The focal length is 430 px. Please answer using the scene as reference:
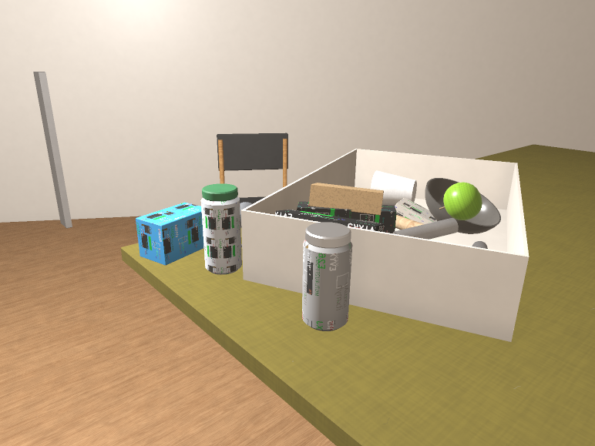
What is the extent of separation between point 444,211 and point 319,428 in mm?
518

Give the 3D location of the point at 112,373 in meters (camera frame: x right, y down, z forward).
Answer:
(-0.776, 0.635, 1.828)

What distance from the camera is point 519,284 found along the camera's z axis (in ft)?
1.755

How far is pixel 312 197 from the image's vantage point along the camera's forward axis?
2.567 ft

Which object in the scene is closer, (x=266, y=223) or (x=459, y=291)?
(x=459, y=291)

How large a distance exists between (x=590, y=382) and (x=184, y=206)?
0.678 metres

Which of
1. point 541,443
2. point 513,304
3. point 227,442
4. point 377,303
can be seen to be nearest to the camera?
point 541,443

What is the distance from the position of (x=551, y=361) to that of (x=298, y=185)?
20.03 inches

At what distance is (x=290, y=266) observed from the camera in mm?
667

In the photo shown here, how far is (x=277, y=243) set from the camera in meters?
0.664

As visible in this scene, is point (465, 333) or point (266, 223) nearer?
point (465, 333)

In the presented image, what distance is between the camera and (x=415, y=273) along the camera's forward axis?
586 mm

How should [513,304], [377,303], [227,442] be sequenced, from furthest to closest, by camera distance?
1. [227,442]
2. [377,303]
3. [513,304]

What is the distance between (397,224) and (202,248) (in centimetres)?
37.4

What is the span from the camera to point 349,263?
21.86 inches

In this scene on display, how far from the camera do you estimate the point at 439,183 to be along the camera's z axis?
3.099ft

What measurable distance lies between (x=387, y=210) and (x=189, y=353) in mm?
1491

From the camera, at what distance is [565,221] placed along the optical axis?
1.006m

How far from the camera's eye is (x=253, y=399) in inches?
66.93

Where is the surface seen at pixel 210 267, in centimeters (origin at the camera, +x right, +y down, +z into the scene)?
(-14.6, 7.5, 72.5)

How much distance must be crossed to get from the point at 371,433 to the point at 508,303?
25.3cm

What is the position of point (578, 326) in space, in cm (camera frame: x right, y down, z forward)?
(38.5, 14.2, 59.8)
